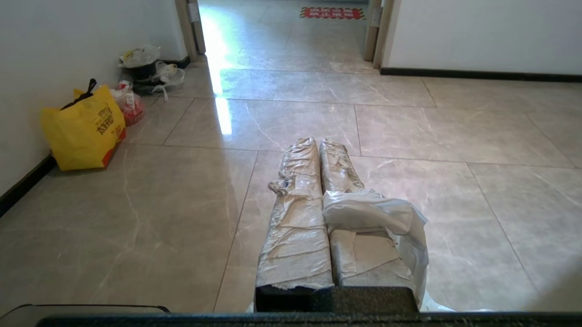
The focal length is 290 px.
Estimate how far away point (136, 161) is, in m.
1.170
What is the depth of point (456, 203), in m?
1.003
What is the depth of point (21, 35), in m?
1.007
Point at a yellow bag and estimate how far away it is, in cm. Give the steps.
Location: (83, 127)
Endpoints: (51, 150), (120, 110)
Size in pixels = √((120 − 51)² + (150 − 110)²) = 80 px
True size ≈ 28.6 cm
Distance = focal length × true size / size in pixels = 290 × 28.6 / 80 = 103.7 cm
